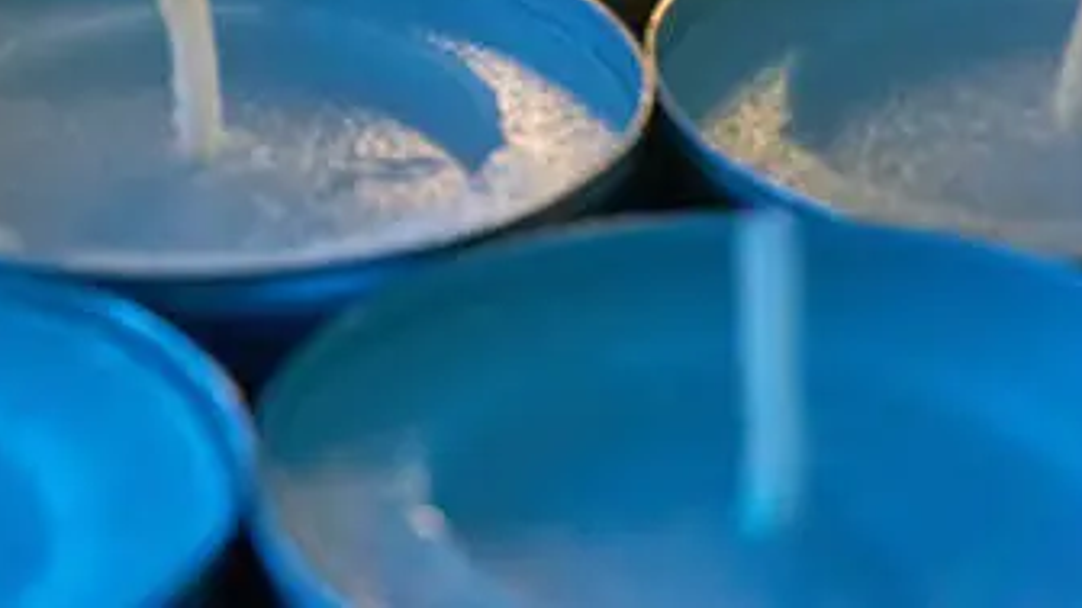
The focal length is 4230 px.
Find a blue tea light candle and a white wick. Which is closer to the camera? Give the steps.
Blue tea light candle: at (307, 117), depth ≈ 18.1 cm
White wick: at (771, 371), depth ≈ 15.2 cm
Depths: 15.2 < 18.1
Answer: white wick
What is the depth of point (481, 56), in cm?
18.3
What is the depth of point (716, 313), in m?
0.163
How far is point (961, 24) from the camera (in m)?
0.187
